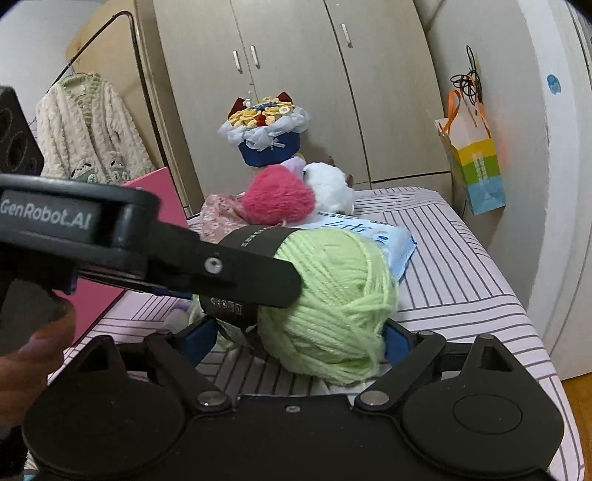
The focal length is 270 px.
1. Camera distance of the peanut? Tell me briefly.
This image doesn't seem to have a peanut in it.
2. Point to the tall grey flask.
There isn't a tall grey flask in this view.
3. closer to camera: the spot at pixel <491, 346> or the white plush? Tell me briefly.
The spot at pixel <491, 346> is closer.
